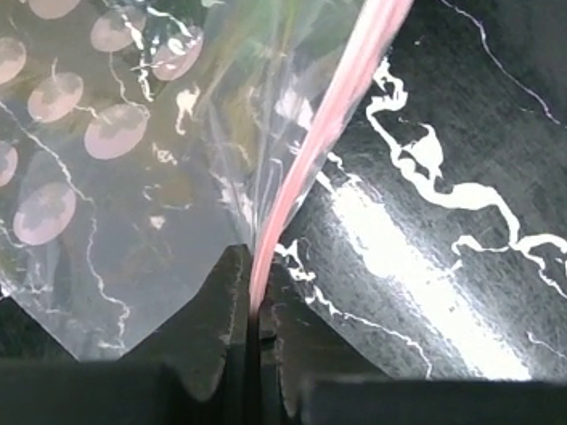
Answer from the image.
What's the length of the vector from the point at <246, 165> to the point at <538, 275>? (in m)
Close to 0.137 m.
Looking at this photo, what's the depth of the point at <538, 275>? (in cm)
27.9 cm.
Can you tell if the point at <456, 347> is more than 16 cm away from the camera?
Yes.
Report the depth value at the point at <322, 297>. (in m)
I'd say 0.114 m.
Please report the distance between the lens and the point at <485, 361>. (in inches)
Approximately 11.0 in.
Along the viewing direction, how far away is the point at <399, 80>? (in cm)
The depth is 27.8 cm.
